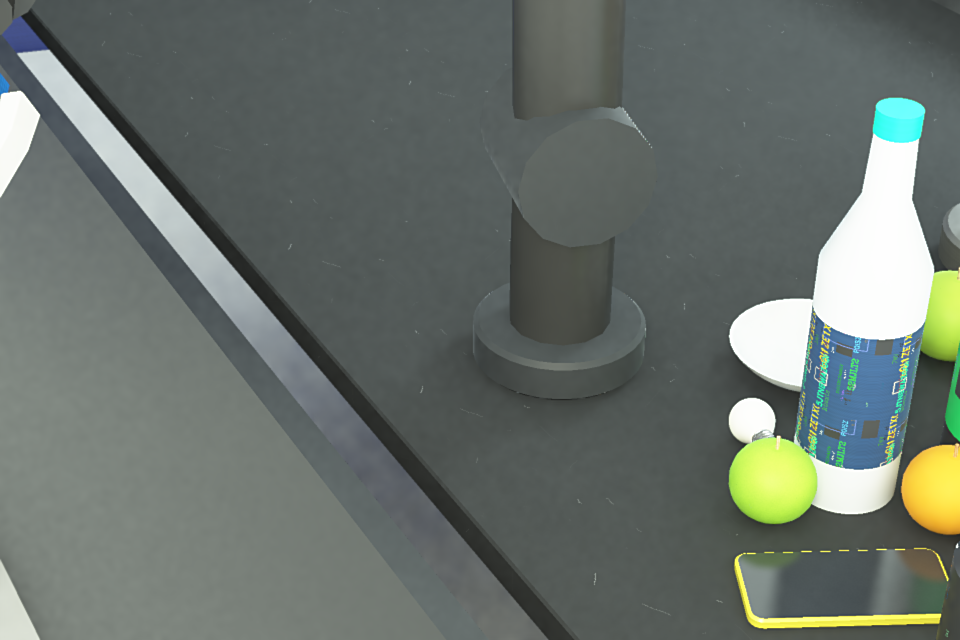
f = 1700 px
Of the spot at pixel column 6, row 426 and the bottle seen at column 867, row 326, which is a longer way from the camera? Answer: the spot at pixel column 6, row 426
From where this photo was taken, how far away is the bulb seen at column 752, row 420? Answer: 126 cm
What distance separates the spot at pixel column 879, row 381 from the camera? Answer: 115 cm
Estimate the distance from the camera to the phone seen at column 841, row 587. Answer: 114 cm
100 cm: is the spot at pixel column 924, row 361 farther than that from the camera? Write 1 for yes and 0 for no. Answer: 1
Would the spot at pixel column 121, row 309 be farther from the viewpoint than the spot at pixel column 946, row 16? Write 1 for yes and 0 for no. Answer: 0
Compute the depth of the spot at pixel column 647, row 79 in camera coordinates. Answer: 182 cm
